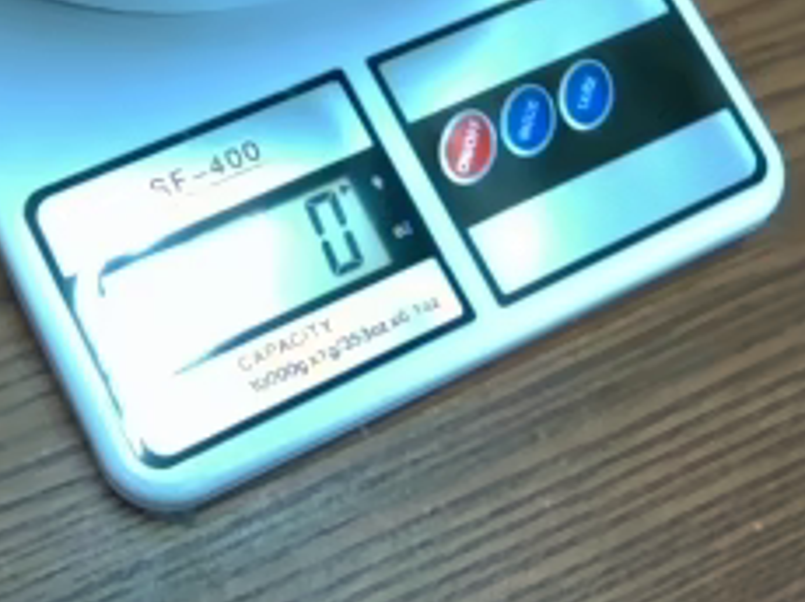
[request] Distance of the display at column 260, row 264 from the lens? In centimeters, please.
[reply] 20.9 cm
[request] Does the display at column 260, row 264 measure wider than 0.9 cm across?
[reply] yes
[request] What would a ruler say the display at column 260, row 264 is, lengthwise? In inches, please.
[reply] 2.1 in
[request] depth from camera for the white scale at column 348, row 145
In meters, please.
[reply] 0.217 m
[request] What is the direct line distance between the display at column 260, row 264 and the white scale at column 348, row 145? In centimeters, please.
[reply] 3.0 cm
